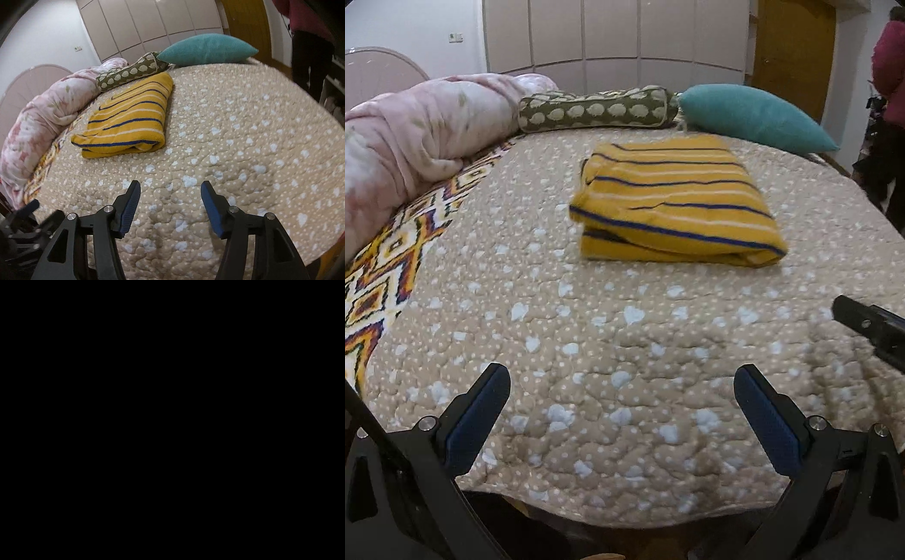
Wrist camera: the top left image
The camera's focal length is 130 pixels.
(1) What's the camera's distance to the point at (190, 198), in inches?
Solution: 6in
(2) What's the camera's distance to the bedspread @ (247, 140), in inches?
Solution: 7in
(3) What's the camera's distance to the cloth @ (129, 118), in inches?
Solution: 9in
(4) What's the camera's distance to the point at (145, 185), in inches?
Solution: 7in
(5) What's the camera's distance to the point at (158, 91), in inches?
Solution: 10in
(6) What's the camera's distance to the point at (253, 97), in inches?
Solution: 10in
